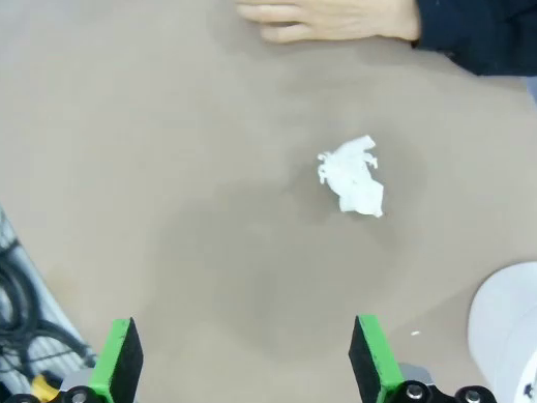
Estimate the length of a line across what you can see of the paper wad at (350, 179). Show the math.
Physical span ≈ 6.6 cm
Edge pixels: (343, 143), (357, 213)
Span in pixels = √((357 − 343)² + (213 − 143)²) = 71 px
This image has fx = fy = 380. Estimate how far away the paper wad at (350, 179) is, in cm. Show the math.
Distance = focal length × physical span / span in pixels = 380 × 6.6 / 71 = 35.3 cm
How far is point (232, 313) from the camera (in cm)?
40.0
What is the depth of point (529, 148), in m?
0.324
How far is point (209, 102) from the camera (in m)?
0.346
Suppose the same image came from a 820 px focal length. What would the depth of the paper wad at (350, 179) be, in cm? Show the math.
Distance = focal length × physical span / span in pixels = 820 × 6.6 / 71 = 76.2 cm
